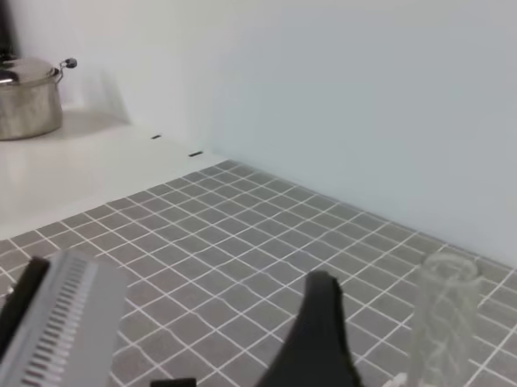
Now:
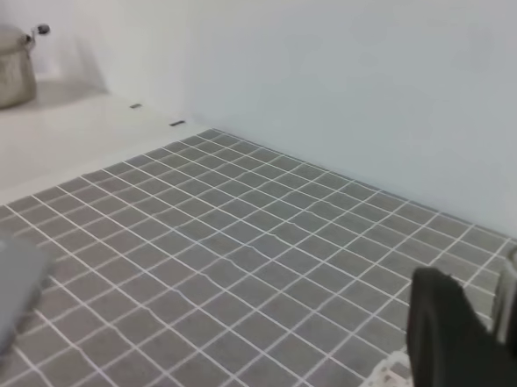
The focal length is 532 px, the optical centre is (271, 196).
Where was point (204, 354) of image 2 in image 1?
[222, 375]
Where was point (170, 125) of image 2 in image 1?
[189, 155]
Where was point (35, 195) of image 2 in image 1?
[63, 221]
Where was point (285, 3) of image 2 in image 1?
[301, 44]
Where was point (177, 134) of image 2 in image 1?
[196, 165]
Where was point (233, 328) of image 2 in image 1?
[249, 350]
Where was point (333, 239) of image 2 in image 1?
[344, 267]
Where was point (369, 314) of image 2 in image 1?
[377, 339]
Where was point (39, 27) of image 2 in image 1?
[67, 61]
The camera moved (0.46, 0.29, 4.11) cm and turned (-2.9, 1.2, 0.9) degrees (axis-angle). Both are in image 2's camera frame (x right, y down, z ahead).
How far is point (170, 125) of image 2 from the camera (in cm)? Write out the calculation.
In image 1: (189, 155)
Lens distortion: small
Corrected for the turn = (189, 155) rotated by (2.9, -1.2, -0.9) degrees = (176, 129)
Disparity in x = 176 − 170 = 6 px, too small to triangulate
Estimated depth ≈ 106.7 cm
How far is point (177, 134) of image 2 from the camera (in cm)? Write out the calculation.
In image 1: (196, 165)
Lens distortion: small
Corrected for the turn = (196, 165) rotated by (2.9, -1.2, -0.9) degrees = (184, 139)
Disparity in x = 184 − 177 = 7 px, too small to triangulate
Estimated depth ≈ 100.4 cm
